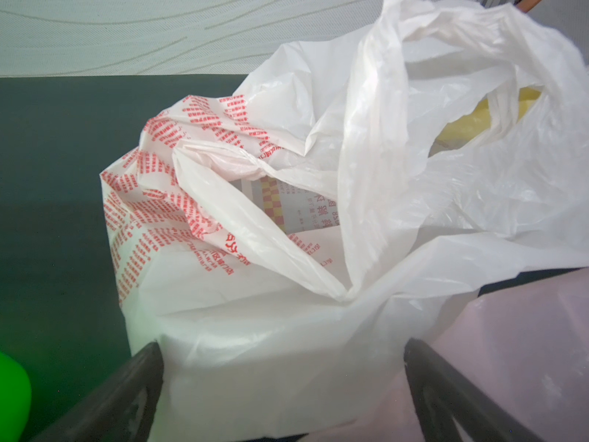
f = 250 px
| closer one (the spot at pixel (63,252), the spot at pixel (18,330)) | The spot at pixel (18,330). |
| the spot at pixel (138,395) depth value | 80 millimetres. |
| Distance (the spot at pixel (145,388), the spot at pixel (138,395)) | 3 millimetres. |
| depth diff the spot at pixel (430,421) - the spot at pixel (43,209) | -114 millimetres. |
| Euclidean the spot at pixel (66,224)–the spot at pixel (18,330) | 81 millimetres. |
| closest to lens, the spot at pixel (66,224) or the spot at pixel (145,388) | The spot at pixel (145,388). |
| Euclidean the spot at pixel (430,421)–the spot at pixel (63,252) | 249 millimetres. |
